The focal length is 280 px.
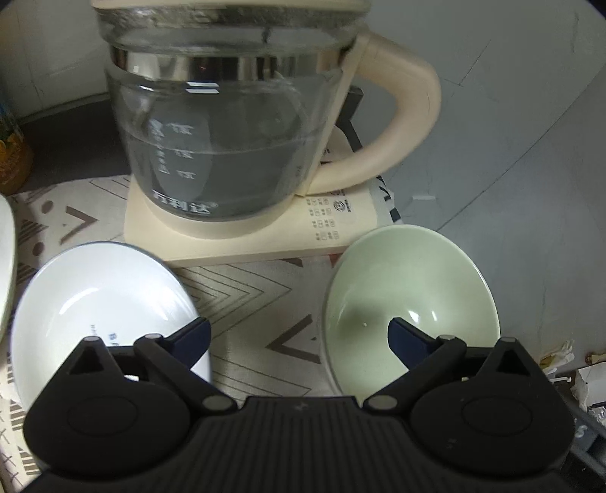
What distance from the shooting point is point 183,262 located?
19.8 cm

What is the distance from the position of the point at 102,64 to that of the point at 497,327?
0.448 metres

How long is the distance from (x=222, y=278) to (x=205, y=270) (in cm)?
1.5

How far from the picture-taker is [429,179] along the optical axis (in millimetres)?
579

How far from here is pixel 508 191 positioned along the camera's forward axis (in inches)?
23.94

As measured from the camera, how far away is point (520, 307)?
59.4cm

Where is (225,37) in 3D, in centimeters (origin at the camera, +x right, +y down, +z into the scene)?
(-2.7, -7.9, 7.8)

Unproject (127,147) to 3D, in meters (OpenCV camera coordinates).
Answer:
(-0.106, -0.065, 0.141)

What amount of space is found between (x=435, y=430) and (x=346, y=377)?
166 mm

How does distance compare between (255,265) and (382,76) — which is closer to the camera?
(382,76)

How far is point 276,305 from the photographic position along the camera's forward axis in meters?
0.219

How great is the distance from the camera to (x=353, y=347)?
0.715ft

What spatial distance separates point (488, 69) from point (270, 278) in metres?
0.441

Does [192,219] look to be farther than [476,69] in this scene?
No

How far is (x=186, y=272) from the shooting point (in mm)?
213

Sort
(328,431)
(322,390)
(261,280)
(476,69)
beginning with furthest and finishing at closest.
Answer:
(476,69) > (261,280) > (322,390) > (328,431)

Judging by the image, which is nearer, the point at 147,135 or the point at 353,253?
the point at 147,135

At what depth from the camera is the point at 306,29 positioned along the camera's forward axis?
0.276ft

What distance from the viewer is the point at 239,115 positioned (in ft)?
0.371

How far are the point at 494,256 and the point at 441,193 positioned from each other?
262 mm

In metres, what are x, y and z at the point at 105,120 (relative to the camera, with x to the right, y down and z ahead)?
(-0.216, -0.147, 0.232)

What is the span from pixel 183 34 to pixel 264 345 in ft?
0.654

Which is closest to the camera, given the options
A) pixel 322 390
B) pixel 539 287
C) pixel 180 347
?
pixel 180 347
